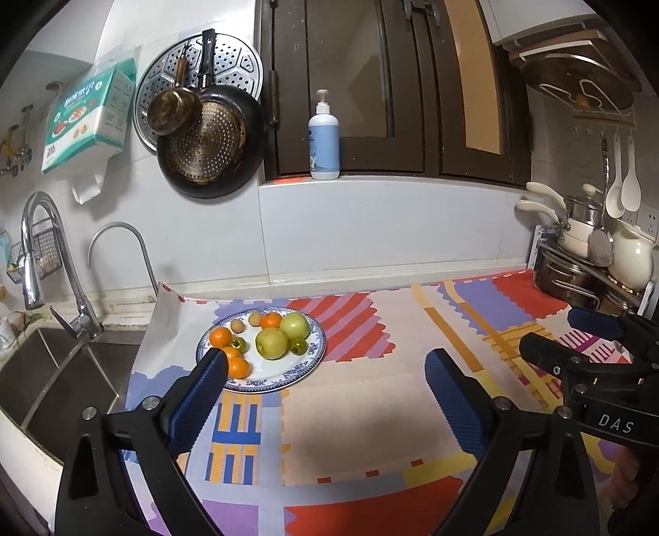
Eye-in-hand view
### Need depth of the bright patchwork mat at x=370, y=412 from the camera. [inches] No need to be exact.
Its depth is about 11 inches.

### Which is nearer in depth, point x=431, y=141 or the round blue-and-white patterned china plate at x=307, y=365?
It looks like the round blue-and-white patterned china plate at x=307, y=365 is nearer.

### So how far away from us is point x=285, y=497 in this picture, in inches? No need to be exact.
Somewhere near 7 inches.

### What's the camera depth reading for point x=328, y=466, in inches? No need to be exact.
Roughly 8 inches from the viewpoint.

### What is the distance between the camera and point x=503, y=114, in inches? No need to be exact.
18 inches from the camera.

